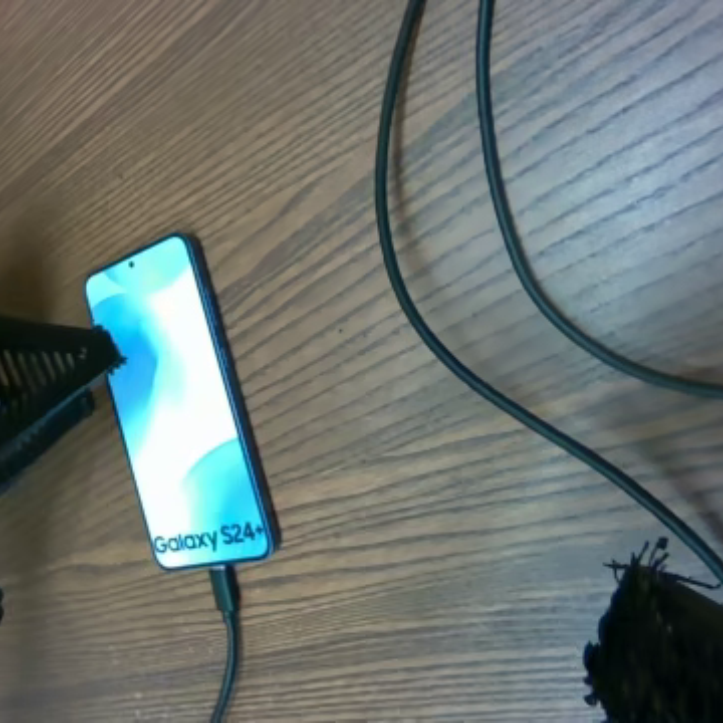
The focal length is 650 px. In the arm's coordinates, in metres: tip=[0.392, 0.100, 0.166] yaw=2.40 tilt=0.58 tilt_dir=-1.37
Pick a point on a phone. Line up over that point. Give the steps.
Phone: pixel (149, 294)
Spot straight below the gripper: (509, 412)
Gap right in the image ≈ -0.172 m
Gap up in the image ≈ 0.043 m
Image right, in the arm's axes = (cos(yaw), sin(yaw)) = (cos(2.40), sin(2.40)) = (-0.737, 0.675)
Image up, in the arm's axes = (-sin(yaw), cos(yaw)) = (-0.675, -0.737)
Move = gap right × image right + gap up × image up = -0.172 × (-0.737, 0.675) + 0.043 × (-0.675, -0.737) = (0.098, -0.148) m
Target = tip + move = (0.392, 0.100) + (0.098, -0.148) = (0.490, -0.048) m
Length of the move = √(0.098² + (-0.148)²) = 0.178 m
Lined up already (within 0.02 m)? 0.178 ≥ 0.02, so no
